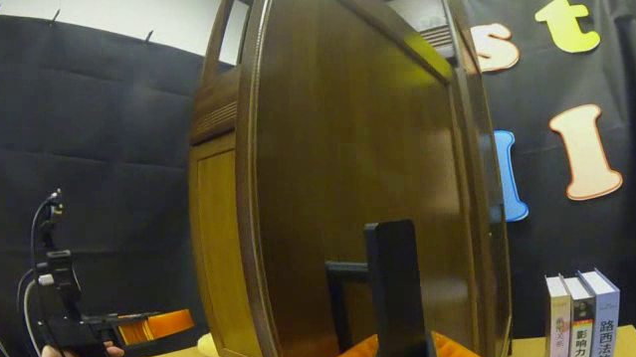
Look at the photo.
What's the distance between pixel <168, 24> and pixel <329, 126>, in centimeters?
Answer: 176 centimeters
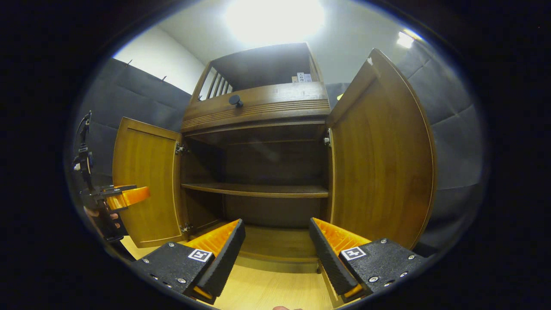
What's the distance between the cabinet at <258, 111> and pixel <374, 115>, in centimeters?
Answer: 31 centimeters
